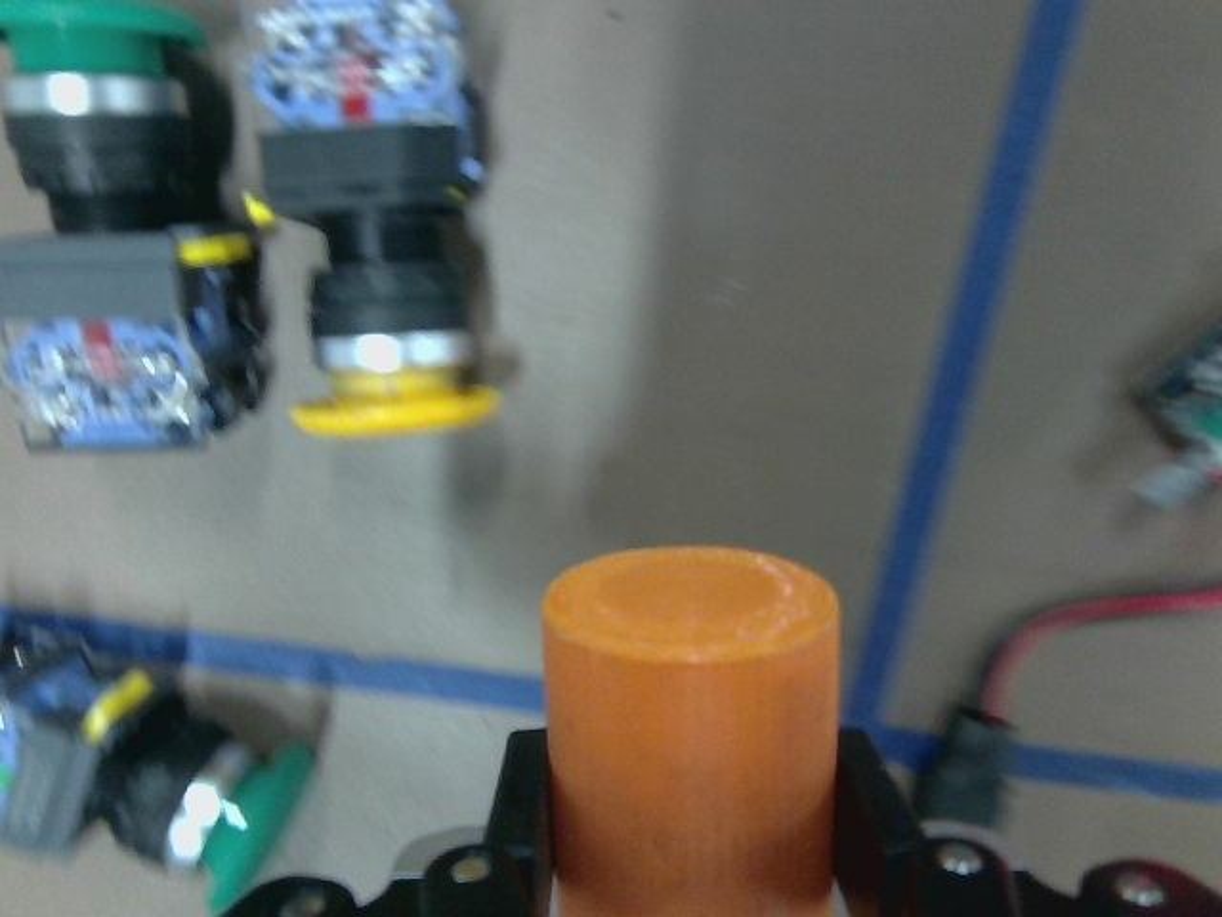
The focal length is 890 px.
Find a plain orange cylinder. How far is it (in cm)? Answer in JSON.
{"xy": [692, 669], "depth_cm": 10.9}
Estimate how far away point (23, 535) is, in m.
0.201
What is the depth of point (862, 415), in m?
0.198
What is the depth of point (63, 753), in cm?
17.7
